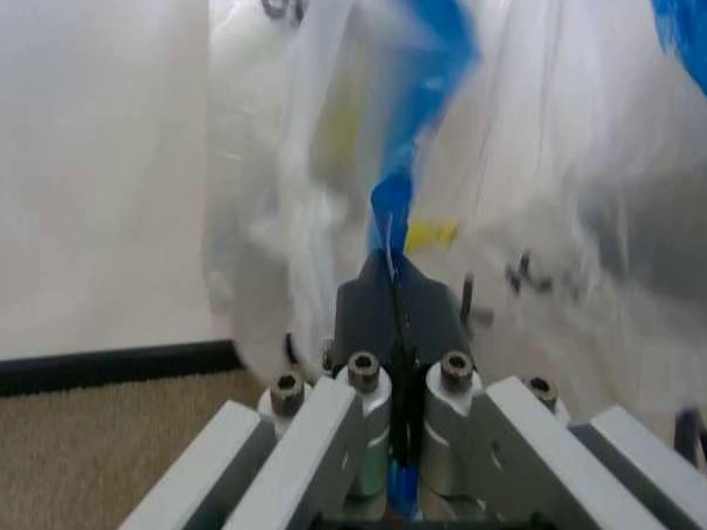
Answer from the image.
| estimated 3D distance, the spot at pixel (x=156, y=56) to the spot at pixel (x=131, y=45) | 21 millimetres |
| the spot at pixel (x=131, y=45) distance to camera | 356 millimetres |
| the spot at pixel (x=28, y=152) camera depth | 371 millimetres |
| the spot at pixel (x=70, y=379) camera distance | 515 millimetres |
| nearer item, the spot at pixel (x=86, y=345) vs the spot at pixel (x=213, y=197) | The spot at pixel (x=213, y=197) |
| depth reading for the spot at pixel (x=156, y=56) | 366 millimetres |
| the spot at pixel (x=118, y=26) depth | 345 millimetres |
